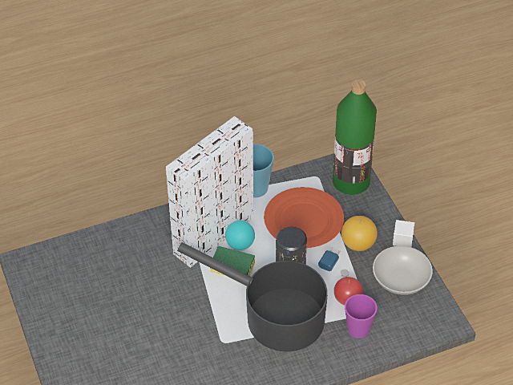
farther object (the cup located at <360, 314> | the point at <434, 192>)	The point at <434, 192>
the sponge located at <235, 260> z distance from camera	9.0 feet
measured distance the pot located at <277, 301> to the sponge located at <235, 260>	0.4 feet
